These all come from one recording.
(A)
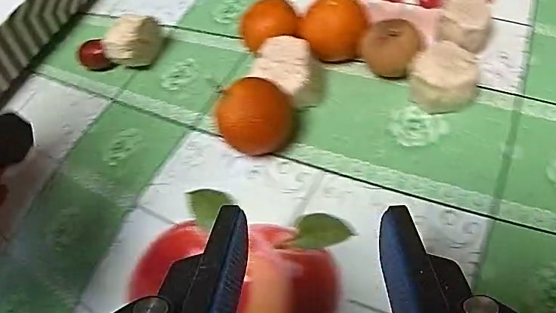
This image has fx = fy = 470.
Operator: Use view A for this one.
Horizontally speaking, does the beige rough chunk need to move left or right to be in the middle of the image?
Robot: Left
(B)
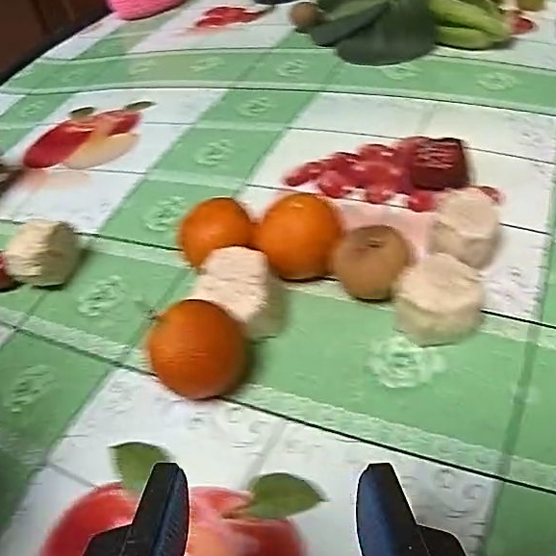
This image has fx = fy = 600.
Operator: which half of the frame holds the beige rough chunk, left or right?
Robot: Right
